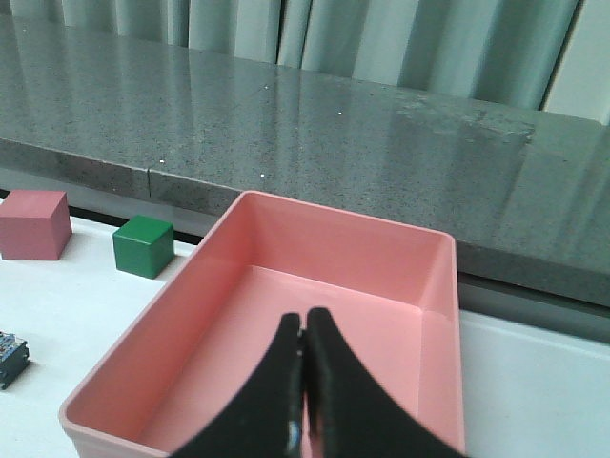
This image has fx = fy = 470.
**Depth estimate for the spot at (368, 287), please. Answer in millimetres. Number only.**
538

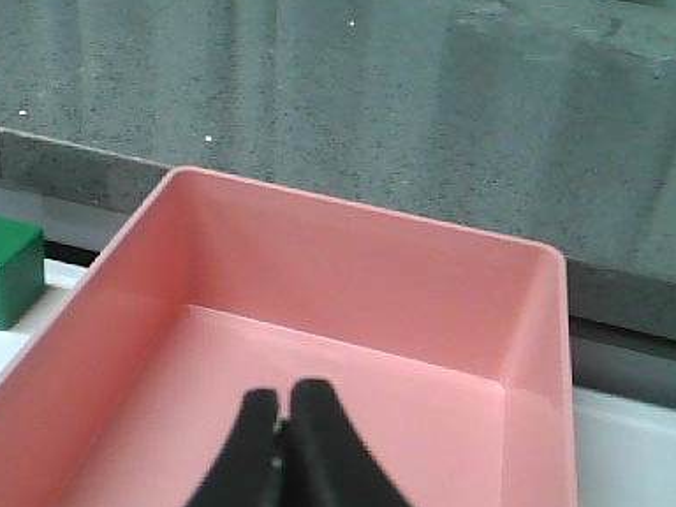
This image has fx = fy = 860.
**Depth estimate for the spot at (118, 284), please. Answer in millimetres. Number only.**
450

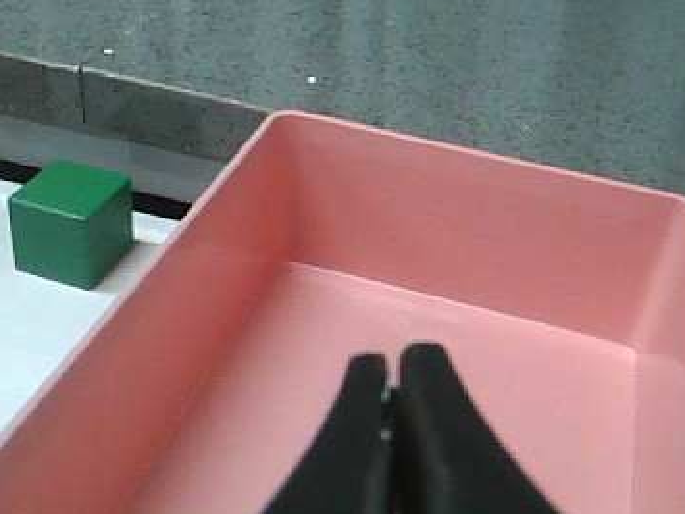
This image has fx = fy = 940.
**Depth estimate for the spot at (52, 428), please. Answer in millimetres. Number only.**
356

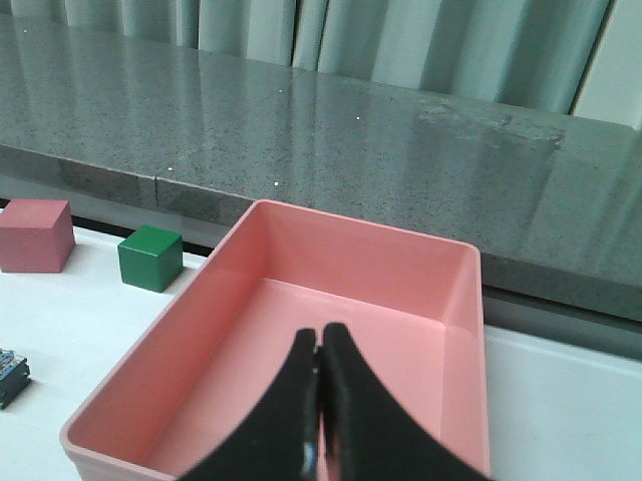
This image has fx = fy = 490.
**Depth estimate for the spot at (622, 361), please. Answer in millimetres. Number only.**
513

